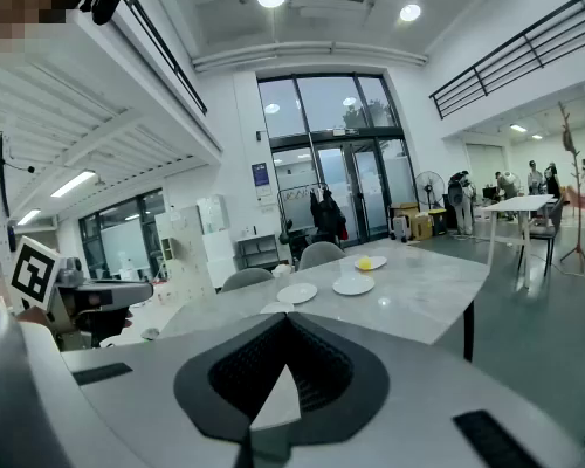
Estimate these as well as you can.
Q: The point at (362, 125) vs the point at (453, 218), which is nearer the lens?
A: The point at (453, 218)
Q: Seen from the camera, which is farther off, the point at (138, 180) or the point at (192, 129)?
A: The point at (138, 180)
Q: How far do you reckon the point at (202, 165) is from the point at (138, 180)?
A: 1.58 metres
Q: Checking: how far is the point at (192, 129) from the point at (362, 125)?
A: 3.91 metres
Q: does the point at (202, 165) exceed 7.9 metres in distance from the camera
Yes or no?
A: No
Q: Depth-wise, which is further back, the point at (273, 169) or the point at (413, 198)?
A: The point at (413, 198)
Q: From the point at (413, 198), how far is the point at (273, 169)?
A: 3.71 metres
